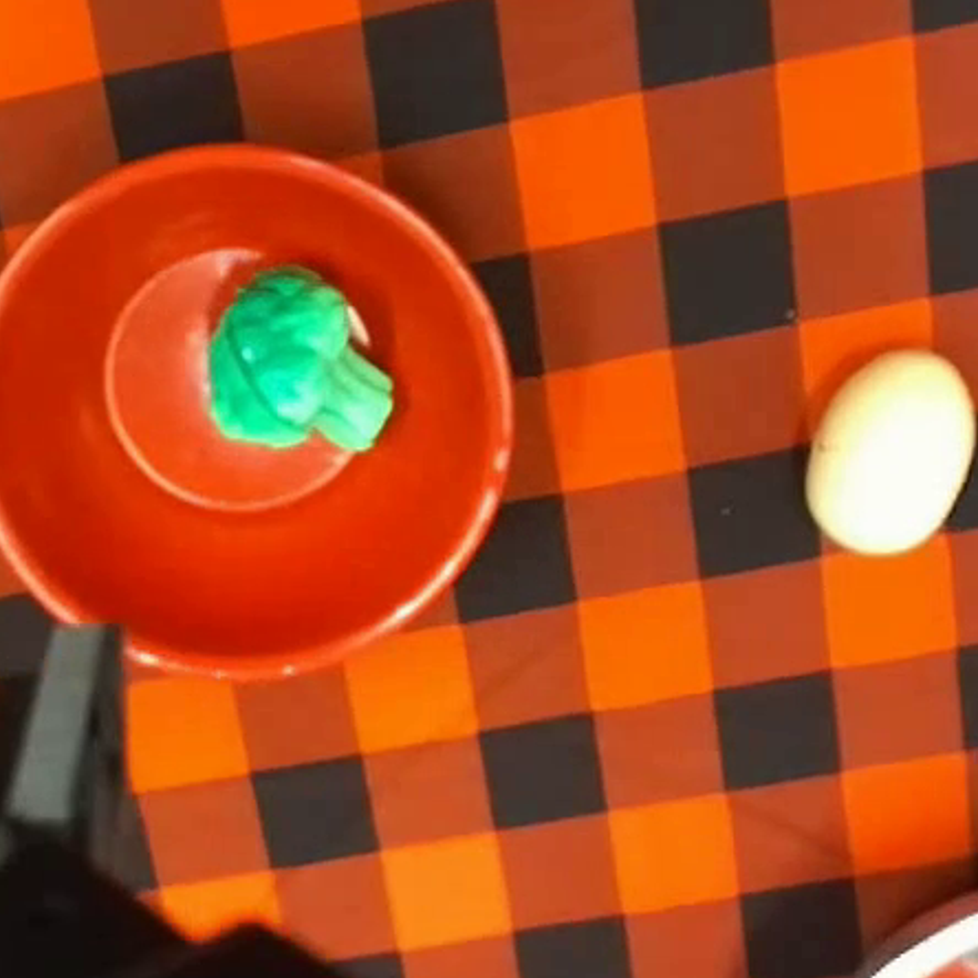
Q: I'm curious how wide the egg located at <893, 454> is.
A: The real-world width of the egg located at <893, 454> is close to 5.0 centimeters.
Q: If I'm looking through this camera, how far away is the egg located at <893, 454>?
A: Seen from the camera, the egg located at <893, 454> lies at a depth of 51.0 centimeters.
